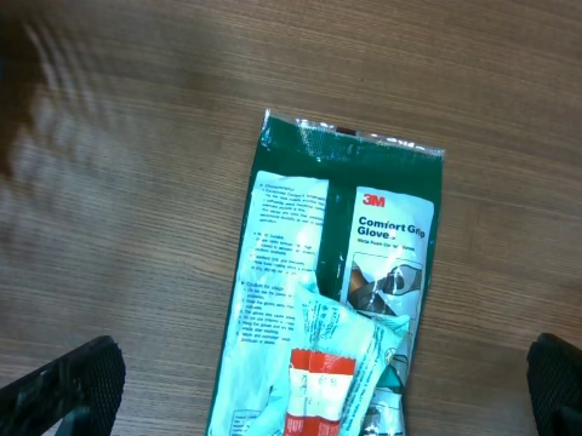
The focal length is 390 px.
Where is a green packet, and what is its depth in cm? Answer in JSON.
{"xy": [340, 225], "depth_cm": 27.1}
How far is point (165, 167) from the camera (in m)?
0.276
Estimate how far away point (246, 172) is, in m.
0.283
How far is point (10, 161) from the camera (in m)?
0.263
